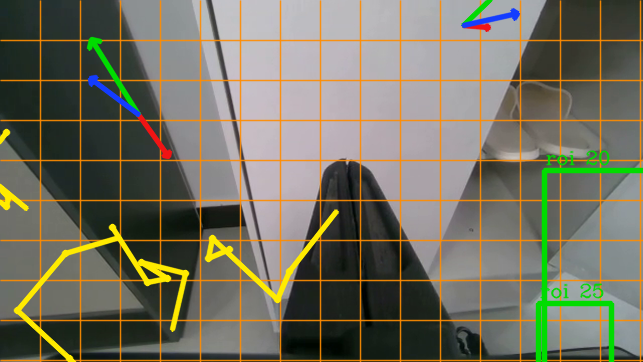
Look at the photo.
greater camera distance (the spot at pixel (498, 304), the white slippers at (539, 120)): the spot at pixel (498, 304)
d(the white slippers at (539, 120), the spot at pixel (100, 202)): 21.2 inches
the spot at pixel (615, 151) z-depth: 15.4 inches
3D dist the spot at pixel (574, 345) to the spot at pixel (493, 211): 10.1 inches
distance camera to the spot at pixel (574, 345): 21.5 inches
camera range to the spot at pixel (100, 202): 13.9 inches
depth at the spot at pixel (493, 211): 22.6 inches
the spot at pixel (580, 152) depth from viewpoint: 14.9 inches
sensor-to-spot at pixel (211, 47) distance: 8.6 inches
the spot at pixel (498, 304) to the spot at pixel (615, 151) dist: 12.0 inches
